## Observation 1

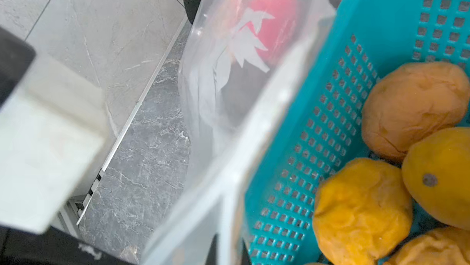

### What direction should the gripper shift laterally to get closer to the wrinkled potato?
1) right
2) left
1

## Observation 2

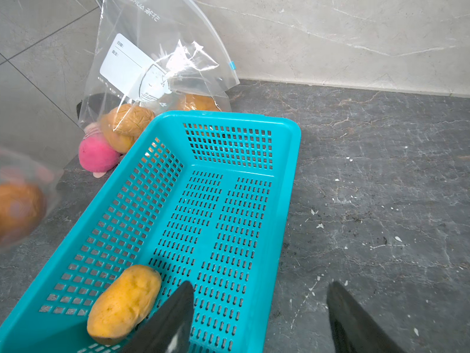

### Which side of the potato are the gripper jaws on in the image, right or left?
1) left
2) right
2

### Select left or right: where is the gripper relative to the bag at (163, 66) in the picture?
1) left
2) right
2

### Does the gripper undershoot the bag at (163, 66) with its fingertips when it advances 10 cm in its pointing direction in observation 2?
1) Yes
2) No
1

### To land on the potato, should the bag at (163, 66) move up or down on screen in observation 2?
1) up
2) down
2

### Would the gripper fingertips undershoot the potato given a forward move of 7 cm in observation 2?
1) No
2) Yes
2

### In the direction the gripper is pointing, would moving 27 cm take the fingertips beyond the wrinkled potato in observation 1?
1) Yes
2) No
1

